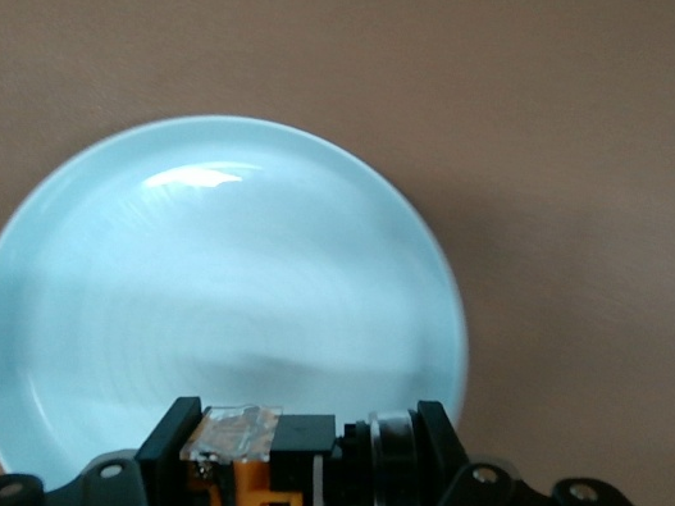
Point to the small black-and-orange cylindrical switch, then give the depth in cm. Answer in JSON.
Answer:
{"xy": [265, 474], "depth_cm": 12.6}

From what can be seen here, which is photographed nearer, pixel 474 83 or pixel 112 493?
pixel 112 493

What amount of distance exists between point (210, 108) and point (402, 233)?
0.295 ft

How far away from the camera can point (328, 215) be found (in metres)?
0.195

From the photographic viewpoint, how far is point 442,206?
205 mm

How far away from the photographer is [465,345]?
0.214 meters

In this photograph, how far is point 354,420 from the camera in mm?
208

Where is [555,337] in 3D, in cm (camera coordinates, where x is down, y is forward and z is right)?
(3.7, 21.6, 9.5)

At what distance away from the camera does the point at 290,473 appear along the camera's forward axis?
125 mm

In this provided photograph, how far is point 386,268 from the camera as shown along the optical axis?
199mm

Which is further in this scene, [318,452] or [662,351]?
[662,351]

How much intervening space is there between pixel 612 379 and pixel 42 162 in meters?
0.257

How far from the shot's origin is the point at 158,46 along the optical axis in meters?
0.189

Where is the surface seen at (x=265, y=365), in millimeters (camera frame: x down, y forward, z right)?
(46, 203, -29)

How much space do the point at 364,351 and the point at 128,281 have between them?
0.098 meters

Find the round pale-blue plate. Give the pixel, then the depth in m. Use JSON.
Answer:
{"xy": [182, 269], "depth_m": 0.196}

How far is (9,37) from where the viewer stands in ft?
0.608

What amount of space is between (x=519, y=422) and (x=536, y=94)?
14.2 centimetres

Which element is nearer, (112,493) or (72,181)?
(112,493)
